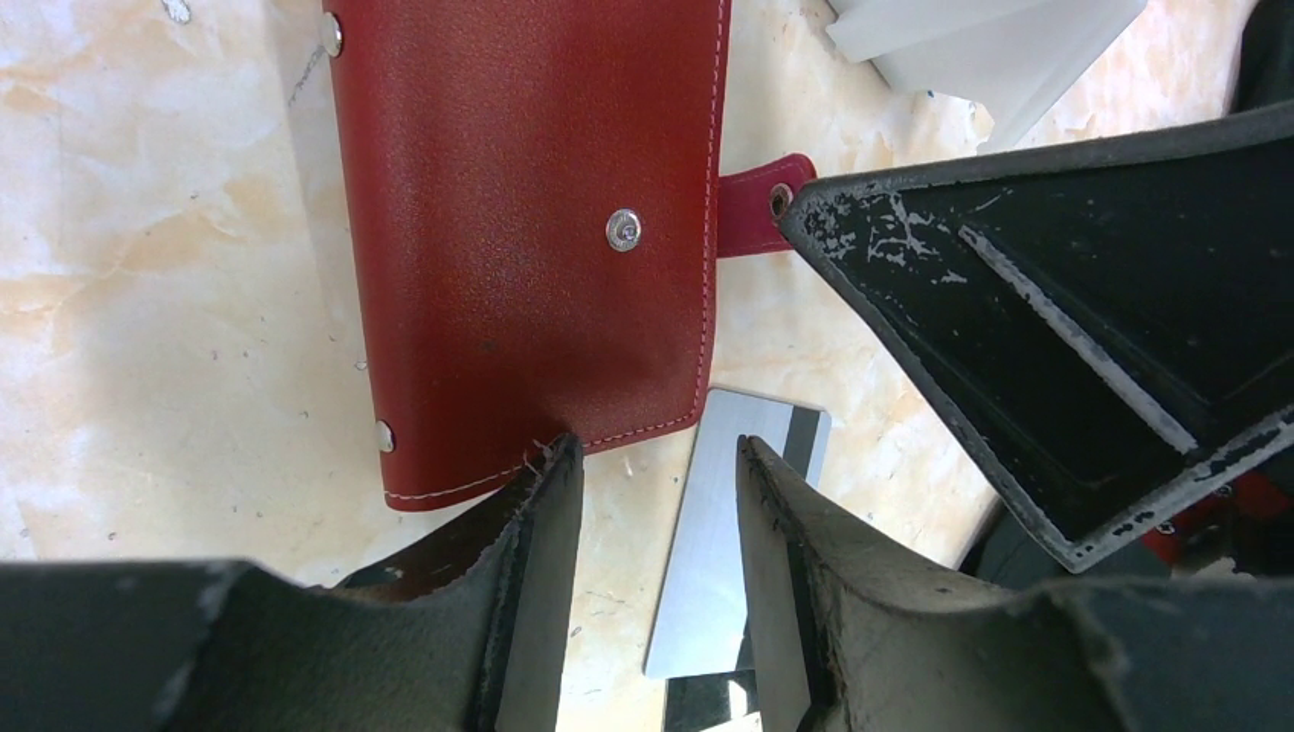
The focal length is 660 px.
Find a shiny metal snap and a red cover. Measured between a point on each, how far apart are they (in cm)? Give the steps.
Shiny metal snap: at (621, 227), depth ≈ 14.0 cm
Red cover: at (527, 110), depth ≈ 12.3 cm
Gap across the image ≈ 2.5 cm
Depth gap = 14.0 − 12.3 = 1.7 cm
Total distance = √(gap across the image² + depth gap²) = √(2.5² + 1.7²) = 3.0 cm
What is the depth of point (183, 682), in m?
0.031
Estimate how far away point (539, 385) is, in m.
0.140
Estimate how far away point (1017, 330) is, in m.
0.106
